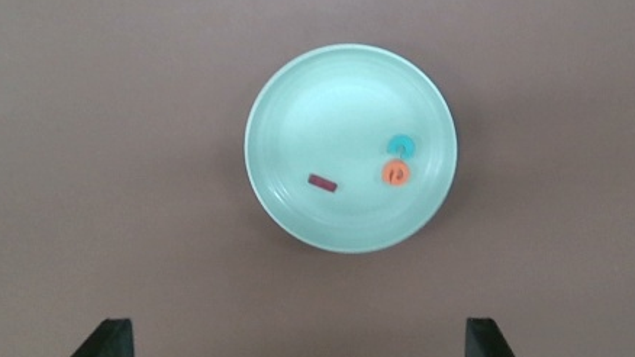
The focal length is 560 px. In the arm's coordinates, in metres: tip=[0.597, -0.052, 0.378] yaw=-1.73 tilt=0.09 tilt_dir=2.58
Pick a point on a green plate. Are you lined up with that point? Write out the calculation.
Green plate: at (347, 111)
Going straight down, the gripper lands at: (340, 114)
Offset right in the picture ≈ 0.008 m
Offset up in the picture ≈ 0.003 m
Picture right, in the arm's axes = (cos(yaw), sin(yaw)) = (cos(-1.73), sin(-1.73)) = (-0.159, -0.987)
Picture up, in the arm's axes = (-sin(yaw), cos(yaw)) = (0.987, -0.159)
Move = offset right * picture right + offset up * picture up = 0.008 * (-0.159, -0.987) + 0.003 * (0.987, -0.159) = (0.002, -0.008) m
New position = tip + move = (0.597, -0.052) + (0.002, -0.008) = (0.599, -0.060) m
Distance to move = sqrt(0.002^2 + (-0.008)^2) = 0.008 m
Lined up (within 0.02 m)? 0.008 < 0.02, so yes
